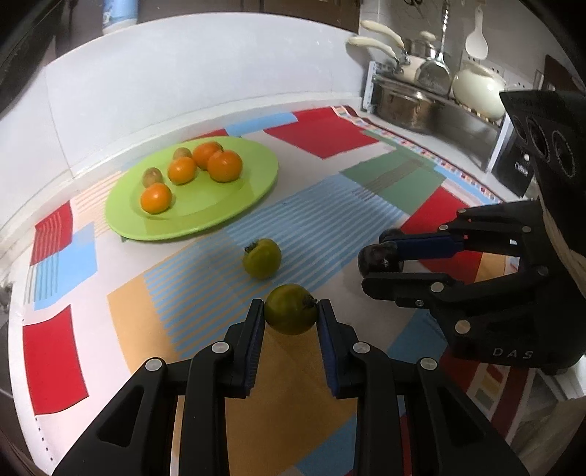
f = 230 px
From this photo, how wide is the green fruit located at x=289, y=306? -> Approximately 0.028 metres.
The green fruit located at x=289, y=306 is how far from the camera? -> Approximately 0.108 metres.
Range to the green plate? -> Approximately 0.221 metres.
